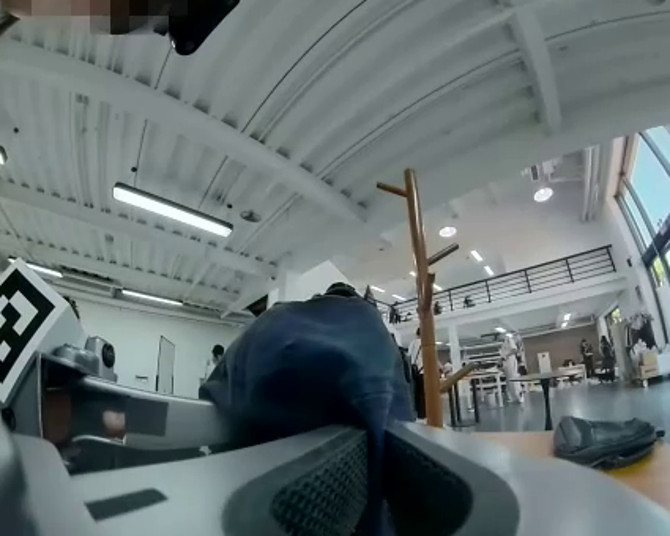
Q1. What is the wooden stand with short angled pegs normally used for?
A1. It is normally used for hanging up coats, hats or bags.

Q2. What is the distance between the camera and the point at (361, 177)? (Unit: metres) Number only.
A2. 2.25

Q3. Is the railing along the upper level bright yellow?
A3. No, it's black.

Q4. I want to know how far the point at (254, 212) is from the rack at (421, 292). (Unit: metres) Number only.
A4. 2.12

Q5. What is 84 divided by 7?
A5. 12

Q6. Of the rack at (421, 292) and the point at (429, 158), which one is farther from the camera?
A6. point at (429, 158)

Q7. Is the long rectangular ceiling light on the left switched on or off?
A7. The long ceiling light is switched on.

